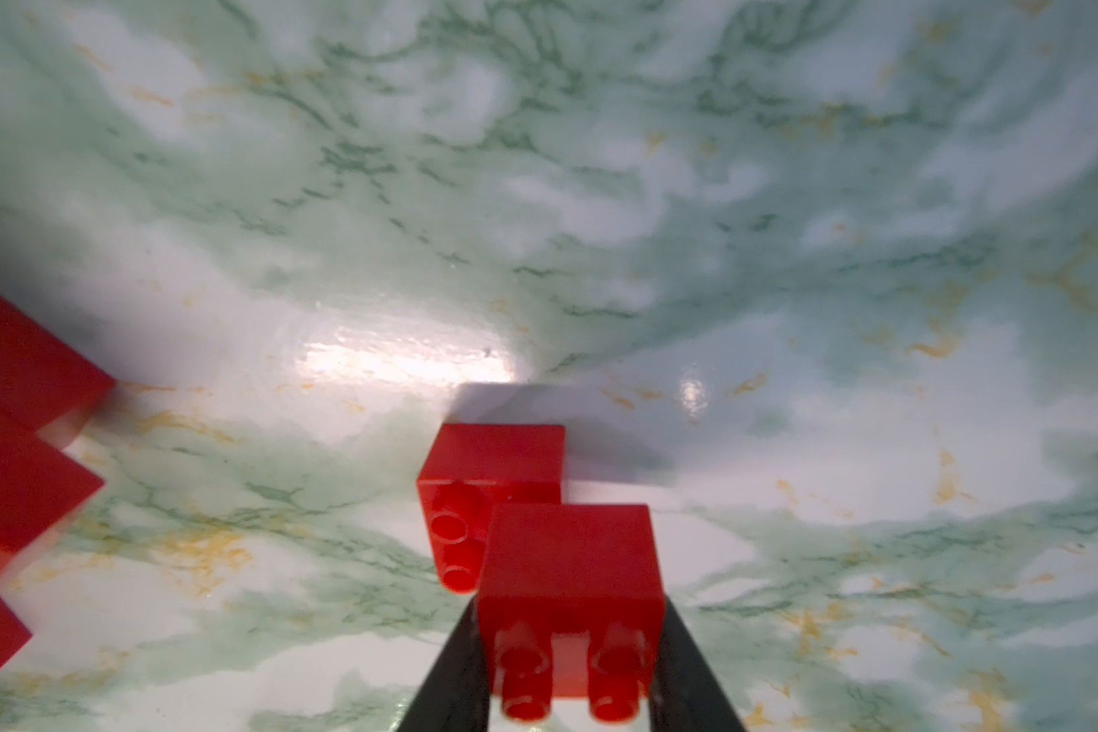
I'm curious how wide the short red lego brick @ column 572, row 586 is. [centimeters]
It's about 3.0 cm across.

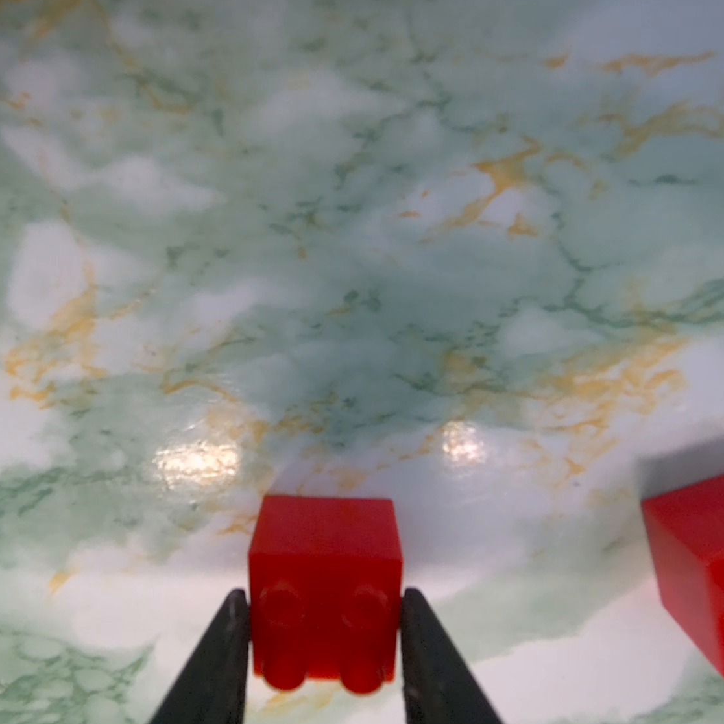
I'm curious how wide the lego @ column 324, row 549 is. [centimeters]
It's about 3.0 cm across.

